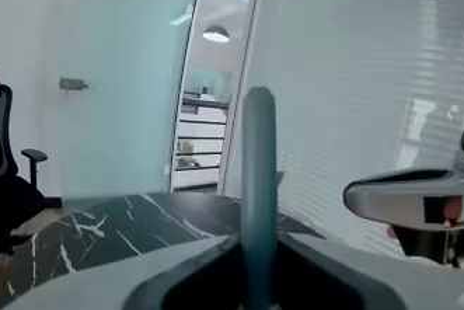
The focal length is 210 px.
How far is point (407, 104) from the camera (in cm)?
47.9
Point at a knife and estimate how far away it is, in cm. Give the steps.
Location: (257, 173)
Edges: (241, 202), (276, 203)
Size in pixels = sqrt((276 - 241)^2 + (203 - 202)^2) = 35 px
Physical size ≈ 1.6 cm
Depth = focal length * physical size / size in pixels = 210 * 1.6 / 35 = 9.6 cm
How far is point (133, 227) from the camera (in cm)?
47.9
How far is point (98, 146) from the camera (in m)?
1.375
